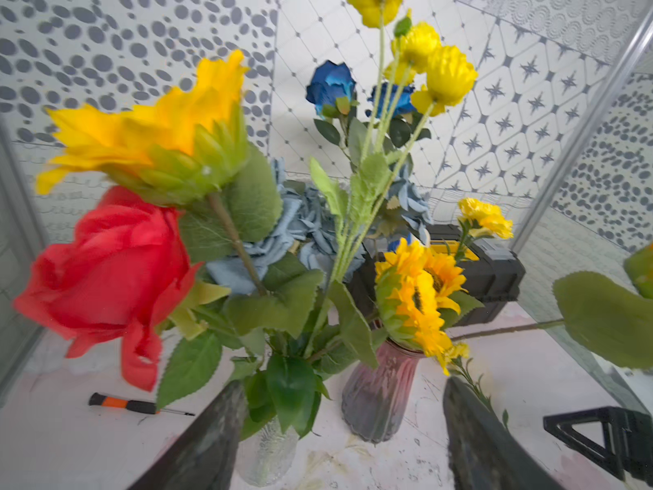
What's the distance from my viewpoint to the spot at pixel x=619, y=55 in inches? Answer in a sentence.
I'd say 23.6 inches.
What distance is the spot at pixel x=130, y=33 from the camera at in inches? Tell me briefly.
Estimated at 16.2 inches.
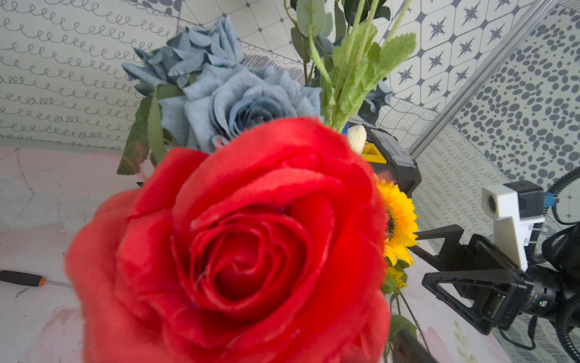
What's the distance from my viewpoint to the spot at pixel x=548, y=144 in inches? Answer in a sentence.
I'd say 26.5 inches.
What distance is the spot at pixel x=74, y=263 from the camera at in inches? Tell me briefly.
Estimated at 2.5 inches.
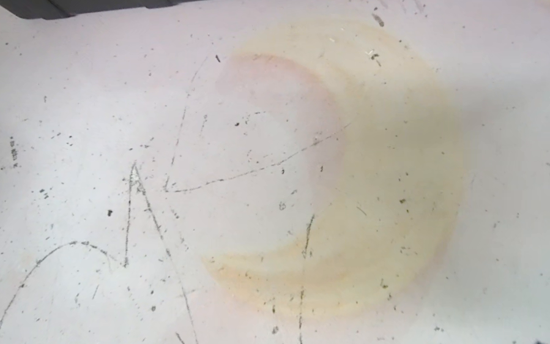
What's the distance from my viewpoint to the spot at pixel x=402, y=103 in inches? Answer in a sentence.
I'd say 8.1 inches.
What distance is the spot at pixel x=292, y=110 from the camera at in inches? Tell me briefly.
Estimated at 8.6 inches.
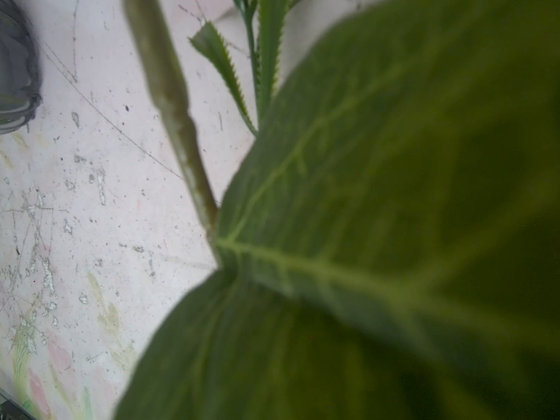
What's the distance from my viewpoint to the spot at pixel x=26, y=19 in inches? Answer in a sentence.
I'd say 5.9 inches.
What distance is the spot at pixel x=66, y=260 from the camera at in inches? Tell me briefly.
Estimated at 7.7 inches.
